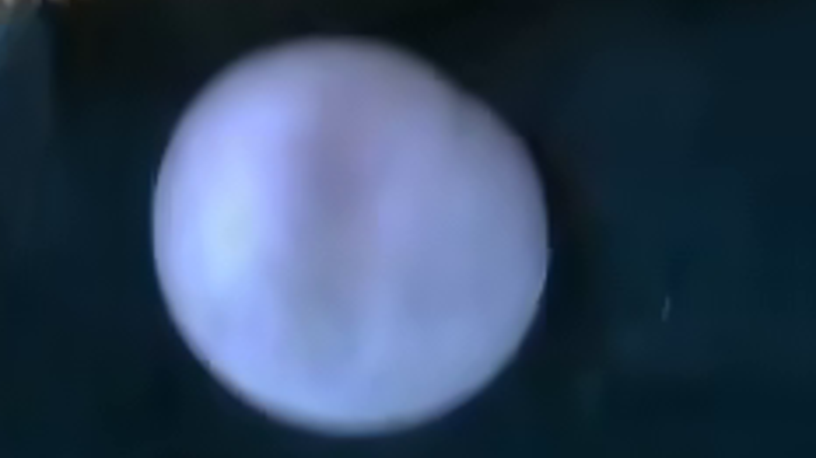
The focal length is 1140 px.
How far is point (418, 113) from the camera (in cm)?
18.3
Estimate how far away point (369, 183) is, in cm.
17.8
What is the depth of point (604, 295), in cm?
22.0
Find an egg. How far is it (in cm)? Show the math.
Location: (351, 222)
Edges: (350, 40), (350, 431)
Size in the image = 431 - 40 = 391 px
Physical size ≈ 6.7 cm
Depth = focal length · physical size / size in the image = 1140 · 6.7 / 391 = 19.5 cm
